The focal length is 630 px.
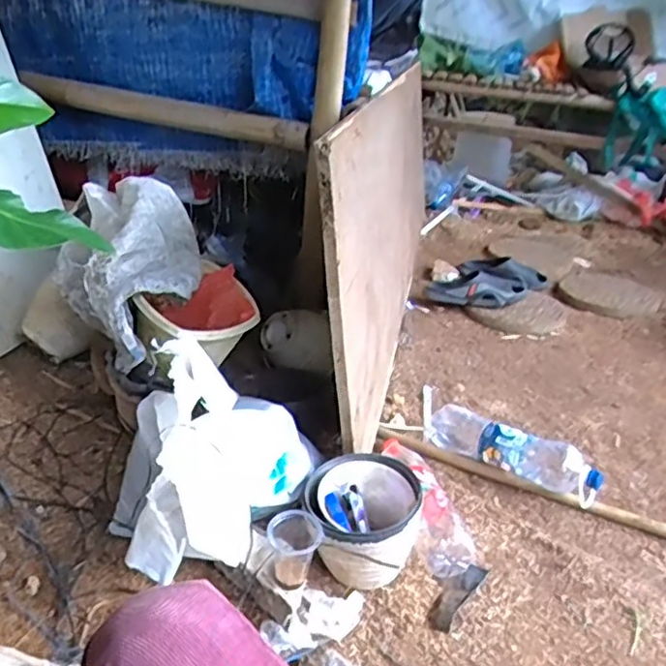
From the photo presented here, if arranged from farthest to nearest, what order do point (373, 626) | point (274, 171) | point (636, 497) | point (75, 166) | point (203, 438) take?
point (75, 166)
point (274, 171)
point (636, 497)
point (373, 626)
point (203, 438)

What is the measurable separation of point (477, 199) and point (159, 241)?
1.996 metres

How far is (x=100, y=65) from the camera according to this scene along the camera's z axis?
1.585 m

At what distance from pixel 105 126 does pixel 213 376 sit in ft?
3.351

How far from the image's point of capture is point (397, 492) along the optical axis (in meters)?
0.999

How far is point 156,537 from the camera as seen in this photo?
0.884 meters

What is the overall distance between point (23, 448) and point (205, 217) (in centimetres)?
84.4

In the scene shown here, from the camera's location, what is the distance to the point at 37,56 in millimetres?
1634

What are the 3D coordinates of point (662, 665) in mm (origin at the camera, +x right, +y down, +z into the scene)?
(464, 468, 887)

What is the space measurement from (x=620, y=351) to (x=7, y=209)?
1540 millimetres

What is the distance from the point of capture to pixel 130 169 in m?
1.725

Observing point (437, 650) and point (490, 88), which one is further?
point (490, 88)

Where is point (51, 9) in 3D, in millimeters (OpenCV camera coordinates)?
(-697, -803, 1562)

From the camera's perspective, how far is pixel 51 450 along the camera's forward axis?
1.220 meters

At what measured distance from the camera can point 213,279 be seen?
1213 mm

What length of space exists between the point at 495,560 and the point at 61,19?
158.2 centimetres

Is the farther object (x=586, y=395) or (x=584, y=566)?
(x=586, y=395)

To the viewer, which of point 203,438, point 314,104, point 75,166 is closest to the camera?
point 203,438

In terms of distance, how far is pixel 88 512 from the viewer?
108.2cm

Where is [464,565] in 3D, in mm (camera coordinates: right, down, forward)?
(202, 359, 971)

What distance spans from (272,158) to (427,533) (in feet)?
3.130

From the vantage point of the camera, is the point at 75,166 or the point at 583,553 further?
the point at 75,166

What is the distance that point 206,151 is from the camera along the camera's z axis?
1.589 meters
